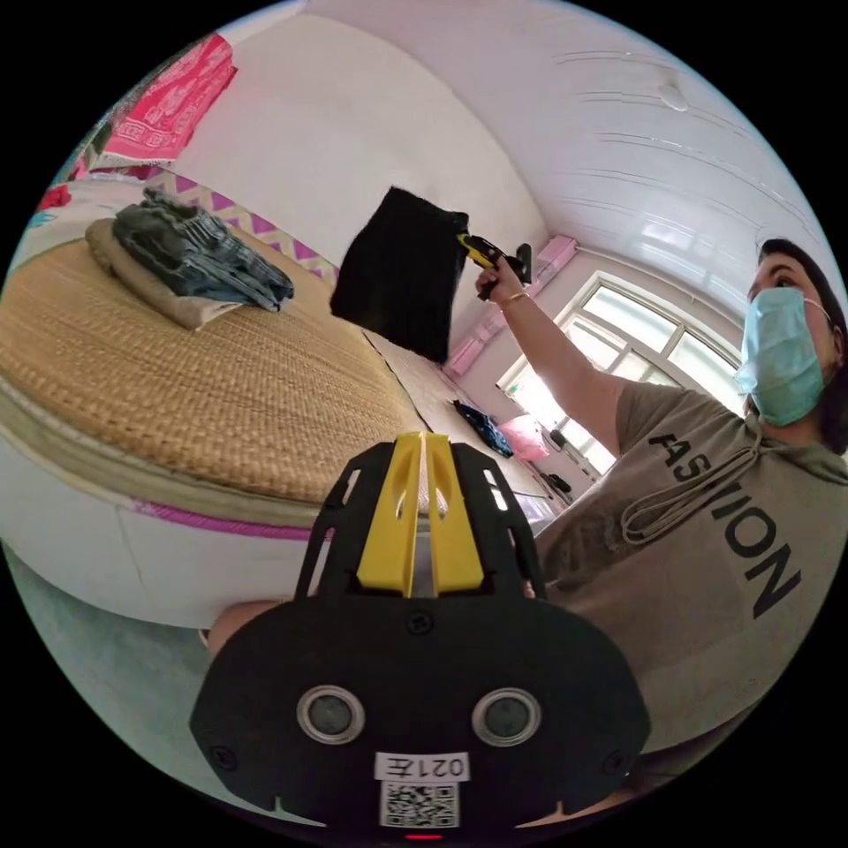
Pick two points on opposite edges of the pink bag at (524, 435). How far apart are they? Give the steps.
Actual size ~ 32.7 cm
Edges: (515, 417), (536, 459)
Size in the image = sqrt((536 - 515)**2 + (459 - 417)**2) = 47 px
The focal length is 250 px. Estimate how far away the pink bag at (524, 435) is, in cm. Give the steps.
Depth = focal length * actual size / size in the image = 250 * 32.7 / 47 = 173.9 cm
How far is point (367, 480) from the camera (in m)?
0.092
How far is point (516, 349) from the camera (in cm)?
248.1
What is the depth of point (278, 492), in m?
0.188
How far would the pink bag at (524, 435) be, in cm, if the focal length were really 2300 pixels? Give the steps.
Depth = focal length * actual size / size in the image = 2300 * 32.7 / 47 = 1600.2 cm
